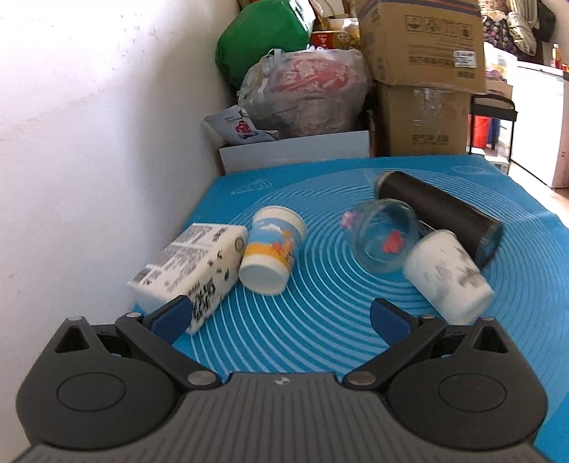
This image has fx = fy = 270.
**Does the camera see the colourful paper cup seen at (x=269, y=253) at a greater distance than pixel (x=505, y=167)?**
No.

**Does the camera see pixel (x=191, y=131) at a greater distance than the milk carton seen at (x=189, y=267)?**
Yes.

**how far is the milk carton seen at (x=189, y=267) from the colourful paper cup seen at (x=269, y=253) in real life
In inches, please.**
3.3 in.

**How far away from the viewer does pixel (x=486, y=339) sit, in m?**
0.072 m.

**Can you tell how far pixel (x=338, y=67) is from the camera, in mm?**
597 mm.

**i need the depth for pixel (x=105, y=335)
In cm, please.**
7.8 cm.

